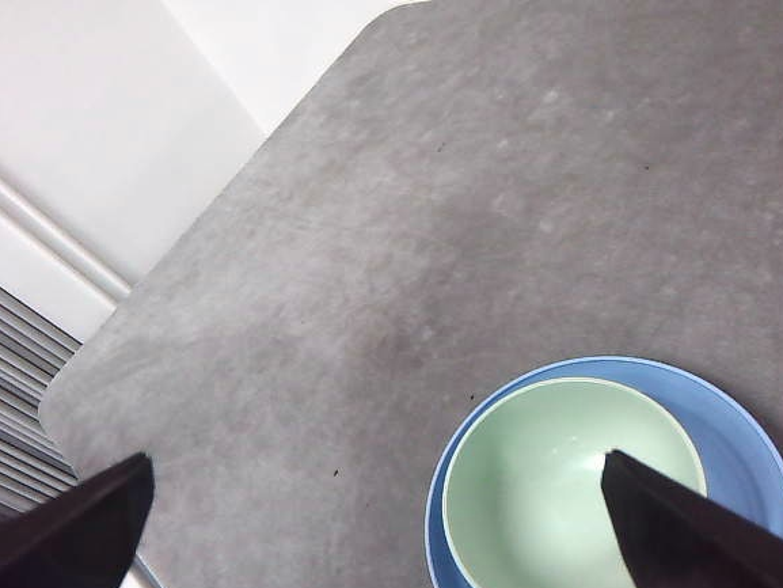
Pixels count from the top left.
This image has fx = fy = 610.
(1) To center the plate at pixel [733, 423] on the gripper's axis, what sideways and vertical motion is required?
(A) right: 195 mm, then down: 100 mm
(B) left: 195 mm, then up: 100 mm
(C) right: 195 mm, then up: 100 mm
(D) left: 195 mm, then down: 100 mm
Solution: (A)
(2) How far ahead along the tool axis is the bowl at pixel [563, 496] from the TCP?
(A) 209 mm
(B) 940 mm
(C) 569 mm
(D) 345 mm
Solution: (A)
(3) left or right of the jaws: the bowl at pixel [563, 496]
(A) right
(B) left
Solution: (A)
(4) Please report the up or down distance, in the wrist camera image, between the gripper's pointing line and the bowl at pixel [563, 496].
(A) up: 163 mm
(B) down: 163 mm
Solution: (B)
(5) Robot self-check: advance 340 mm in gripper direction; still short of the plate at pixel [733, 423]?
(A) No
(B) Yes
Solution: (A)
